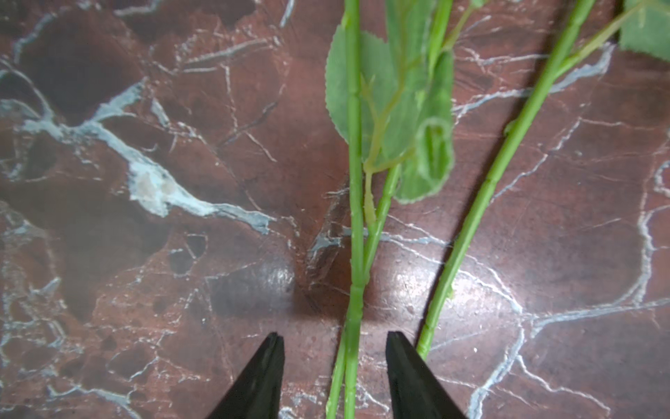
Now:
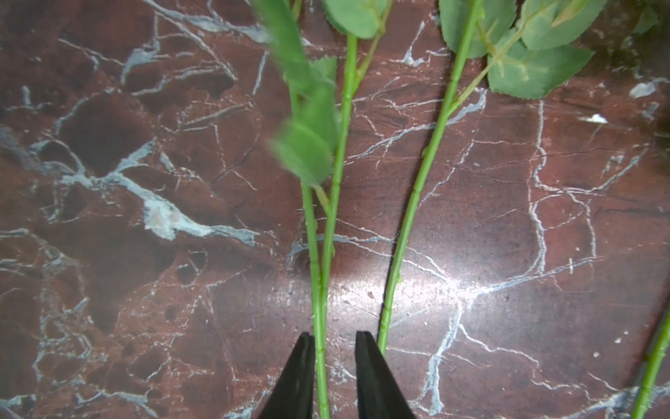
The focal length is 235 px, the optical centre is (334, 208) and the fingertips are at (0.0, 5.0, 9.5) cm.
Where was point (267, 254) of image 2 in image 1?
[284, 246]
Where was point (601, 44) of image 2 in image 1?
out of view
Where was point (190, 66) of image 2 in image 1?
out of view
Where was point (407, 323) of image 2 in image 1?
[452, 348]
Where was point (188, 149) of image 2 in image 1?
[188, 98]
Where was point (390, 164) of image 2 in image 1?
[460, 142]
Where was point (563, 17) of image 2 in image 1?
out of view
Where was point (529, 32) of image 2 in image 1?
out of view
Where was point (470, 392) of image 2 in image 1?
out of view
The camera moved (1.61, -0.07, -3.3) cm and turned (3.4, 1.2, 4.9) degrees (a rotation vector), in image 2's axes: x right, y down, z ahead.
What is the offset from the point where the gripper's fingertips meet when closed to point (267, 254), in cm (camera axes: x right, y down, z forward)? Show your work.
Same point in image 1: (284, 246)
Lens distortion: small
Corrected for the turn = (284, 246) rotated by (-3.4, -1.2, -4.9) degrees = (282, 265)
Parallax in x = 282 − 267 = 15 px
Pixels from centre = 282 − 334 = -52 px
Depth = (focal length × move right − pixels from centre × move ahead) / parallax = (235 × 1.61 − (-52) × (-3.3)) / 15 = (378.35 − 171.6) / 15 = 206.75 / 15 = 13.8 cm
Right of the camera ≈ -3.9 cm
Down from the camera ≈ 2.5 cm
From the fingertips = (right, down, depth) − fingertips = (-3.9, 2.5, 13.8) − (0.0, 5.0, 9.5) = (-3.9, -2.5, 4.3) cm
If I closed now, would that point be between the fingertips? no
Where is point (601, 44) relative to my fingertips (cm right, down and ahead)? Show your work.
Same point in image 1: out of view, so can't triangulate
Depth ≈ 12.4 cm
Right of the camera ≈ 14.2 cm
Down from the camera ≈ -8.1 cm
From the fingertips = (right, down, depth) − fingertips = (14.2, -8.1, 12.4) − (0.0, 5.0, 9.5) = (14.2, -13.1, 2.9) cm
If I closed now, would that point be between the fingertips? no
